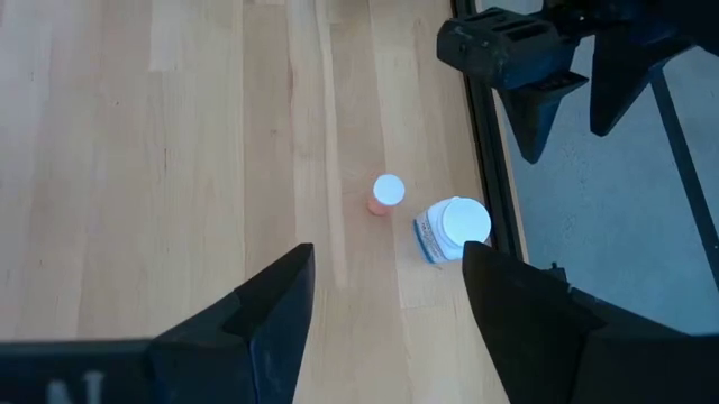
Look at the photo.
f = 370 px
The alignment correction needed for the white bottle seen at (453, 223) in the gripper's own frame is 6 cm right and 6 cm down.
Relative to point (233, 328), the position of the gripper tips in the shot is higher.
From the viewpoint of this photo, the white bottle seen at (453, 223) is 28 cm away.
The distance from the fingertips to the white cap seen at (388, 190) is 20 cm.
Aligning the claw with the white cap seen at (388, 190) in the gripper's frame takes 1 cm right and 4 cm down.
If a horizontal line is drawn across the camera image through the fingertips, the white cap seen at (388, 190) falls above it.
